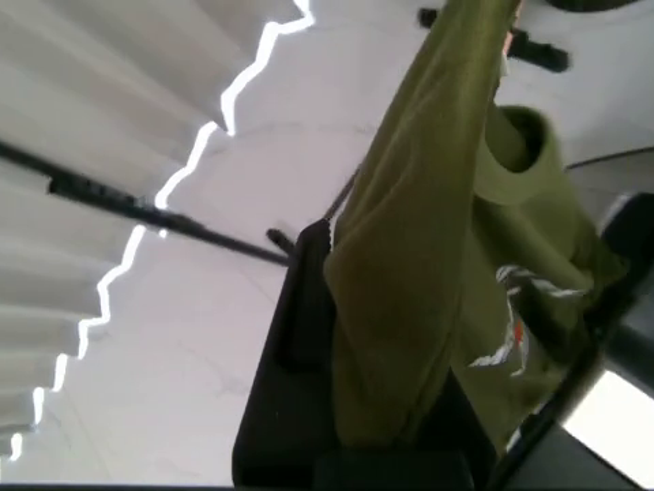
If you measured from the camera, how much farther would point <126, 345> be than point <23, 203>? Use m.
about 0.30 m
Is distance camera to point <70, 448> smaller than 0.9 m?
no
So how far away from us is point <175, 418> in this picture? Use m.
about 1.30 m
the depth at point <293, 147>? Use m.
about 1.33 m
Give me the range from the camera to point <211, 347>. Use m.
about 1.30 m
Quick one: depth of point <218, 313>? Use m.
about 1.31 m
